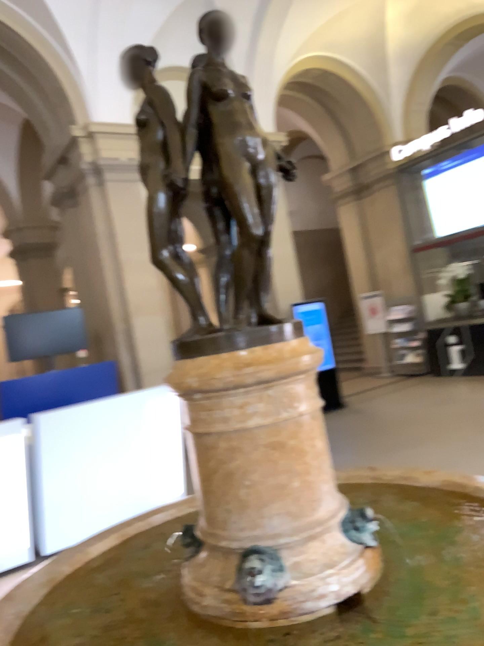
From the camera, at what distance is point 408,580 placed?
1699mm

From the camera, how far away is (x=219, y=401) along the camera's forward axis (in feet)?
5.19

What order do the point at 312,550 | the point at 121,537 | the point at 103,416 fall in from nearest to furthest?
1. the point at 312,550
2. the point at 121,537
3. the point at 103,416

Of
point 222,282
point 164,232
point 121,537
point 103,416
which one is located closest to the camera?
point 164,232

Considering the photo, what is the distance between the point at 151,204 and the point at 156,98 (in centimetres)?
33

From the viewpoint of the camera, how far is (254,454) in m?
1.58

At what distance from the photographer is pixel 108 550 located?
224 centimetres

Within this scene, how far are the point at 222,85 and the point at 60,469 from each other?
3.77 meters

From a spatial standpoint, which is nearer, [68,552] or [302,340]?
[302,340]

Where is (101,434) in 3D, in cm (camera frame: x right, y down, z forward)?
(-126, 100, 482)

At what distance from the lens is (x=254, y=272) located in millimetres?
1649

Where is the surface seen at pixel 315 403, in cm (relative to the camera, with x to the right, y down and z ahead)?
(22, 25, 165)

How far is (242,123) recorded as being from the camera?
1631 millimetres

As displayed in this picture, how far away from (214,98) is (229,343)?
735 millimetres

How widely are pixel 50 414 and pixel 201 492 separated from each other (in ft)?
10.5

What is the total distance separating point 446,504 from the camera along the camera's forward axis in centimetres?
222

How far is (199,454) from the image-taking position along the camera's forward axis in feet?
5.44

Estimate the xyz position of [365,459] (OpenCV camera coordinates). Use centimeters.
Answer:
(62, 70, 275)

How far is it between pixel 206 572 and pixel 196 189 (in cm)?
121

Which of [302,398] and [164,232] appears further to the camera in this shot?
[164,232]

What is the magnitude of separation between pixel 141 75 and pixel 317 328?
100 centimetres

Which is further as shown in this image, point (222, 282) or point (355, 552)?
point (222, 282)

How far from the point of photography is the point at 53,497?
445cm
